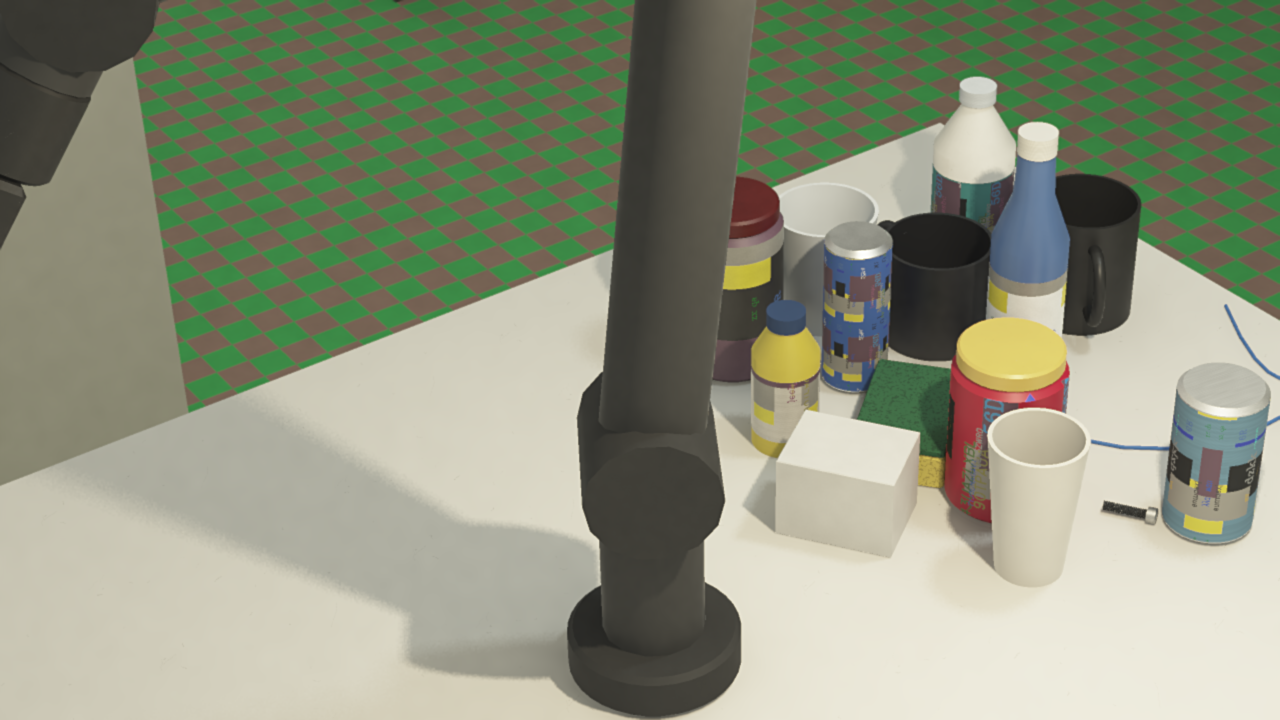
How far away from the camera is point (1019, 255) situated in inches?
73.96

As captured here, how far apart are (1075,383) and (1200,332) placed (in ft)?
0.437

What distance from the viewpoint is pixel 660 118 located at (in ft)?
4.720

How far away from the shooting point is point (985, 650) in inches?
67.45

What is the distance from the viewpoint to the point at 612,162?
365.8 centimetres

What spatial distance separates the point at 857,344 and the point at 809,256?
0.093 metres

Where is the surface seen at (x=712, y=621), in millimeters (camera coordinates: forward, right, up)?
(1692, 50, -180)

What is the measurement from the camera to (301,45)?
13.126 feet

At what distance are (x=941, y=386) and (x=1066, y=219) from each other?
24.2cm

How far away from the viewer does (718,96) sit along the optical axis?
1431 mm

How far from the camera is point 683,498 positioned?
5.155 feet

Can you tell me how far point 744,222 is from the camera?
1.906 m

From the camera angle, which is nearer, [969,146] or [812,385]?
[812,385]

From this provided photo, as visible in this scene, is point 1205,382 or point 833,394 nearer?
point 1205,382

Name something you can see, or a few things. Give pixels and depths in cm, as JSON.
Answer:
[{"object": "mug", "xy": [936, 293], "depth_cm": 197.2}]

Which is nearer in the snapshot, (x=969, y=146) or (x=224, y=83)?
(x=969, y=146)

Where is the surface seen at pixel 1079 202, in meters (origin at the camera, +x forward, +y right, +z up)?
(2.063, 0.368, 0.132)

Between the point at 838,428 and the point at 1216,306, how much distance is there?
1.403 feet
